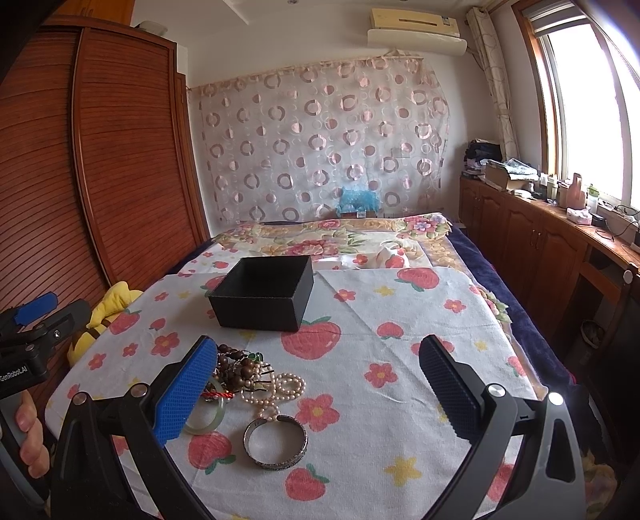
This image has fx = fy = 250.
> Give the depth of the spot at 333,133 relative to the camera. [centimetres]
187.1 centimetres
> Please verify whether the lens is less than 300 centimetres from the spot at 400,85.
yes
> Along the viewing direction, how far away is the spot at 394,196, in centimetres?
205.0 centimetres
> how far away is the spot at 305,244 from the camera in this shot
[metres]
1.334 metres
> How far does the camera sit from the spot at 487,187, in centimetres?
146.2 centimetres
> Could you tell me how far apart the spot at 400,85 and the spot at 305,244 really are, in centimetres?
163.4 centimetres
